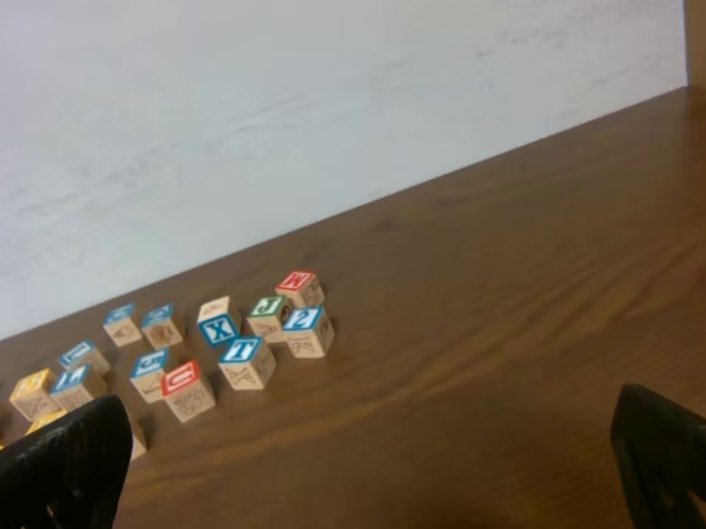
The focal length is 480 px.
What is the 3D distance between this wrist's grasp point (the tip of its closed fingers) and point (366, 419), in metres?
0.235

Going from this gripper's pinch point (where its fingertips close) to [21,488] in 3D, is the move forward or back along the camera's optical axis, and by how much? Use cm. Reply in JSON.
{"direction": "back", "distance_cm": 2.9}

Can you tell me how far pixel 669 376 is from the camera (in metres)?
0.270

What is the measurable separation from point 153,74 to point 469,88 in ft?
1.196

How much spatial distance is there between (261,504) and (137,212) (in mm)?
412

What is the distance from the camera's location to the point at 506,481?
251 millimetres

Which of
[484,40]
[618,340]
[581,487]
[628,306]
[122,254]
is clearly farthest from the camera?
[122,254]

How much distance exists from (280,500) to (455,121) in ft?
1.566

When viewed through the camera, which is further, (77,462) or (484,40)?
(484,40)

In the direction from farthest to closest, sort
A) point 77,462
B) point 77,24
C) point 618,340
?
1. point 77,24
2. point 618,340
3. point 77,462

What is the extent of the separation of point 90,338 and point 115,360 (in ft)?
0.292

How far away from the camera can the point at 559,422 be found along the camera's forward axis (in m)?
0.270

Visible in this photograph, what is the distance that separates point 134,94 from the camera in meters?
0.522

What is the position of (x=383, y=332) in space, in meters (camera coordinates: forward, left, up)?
(0.390, -0.025, -0.056)

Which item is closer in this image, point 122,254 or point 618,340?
point 618,340

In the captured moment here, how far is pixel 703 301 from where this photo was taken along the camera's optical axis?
306 mm

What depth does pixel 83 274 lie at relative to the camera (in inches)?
23.78

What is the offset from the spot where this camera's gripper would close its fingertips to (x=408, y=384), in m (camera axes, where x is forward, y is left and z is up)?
(0.239, -0.037, -0.049)

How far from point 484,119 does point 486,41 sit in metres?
0.091

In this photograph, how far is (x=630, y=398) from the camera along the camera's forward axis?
89mm

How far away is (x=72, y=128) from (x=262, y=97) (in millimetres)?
210

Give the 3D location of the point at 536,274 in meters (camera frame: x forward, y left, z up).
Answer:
(0.387, -0.150, -0.008)

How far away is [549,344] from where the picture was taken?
32.1 cm

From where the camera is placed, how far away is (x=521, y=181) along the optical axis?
53.5 cm

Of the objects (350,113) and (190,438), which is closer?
(190,438)

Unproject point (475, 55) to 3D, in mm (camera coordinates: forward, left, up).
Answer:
(563, -147, 250)

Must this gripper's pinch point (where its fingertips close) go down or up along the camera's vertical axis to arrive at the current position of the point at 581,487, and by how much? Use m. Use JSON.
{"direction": "down", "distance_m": 0.077}
